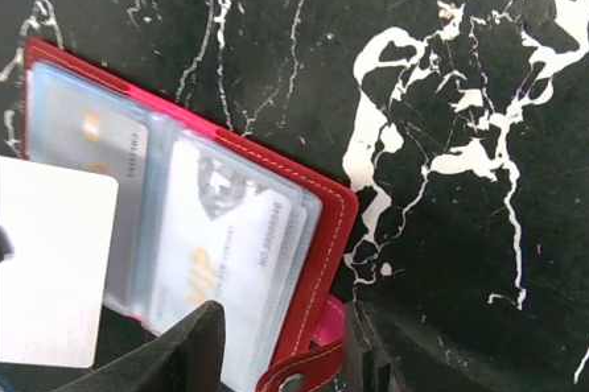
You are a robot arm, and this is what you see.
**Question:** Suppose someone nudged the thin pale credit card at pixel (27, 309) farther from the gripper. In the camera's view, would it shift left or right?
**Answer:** Left

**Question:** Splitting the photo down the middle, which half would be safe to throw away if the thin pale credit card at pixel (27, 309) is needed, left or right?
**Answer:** Right

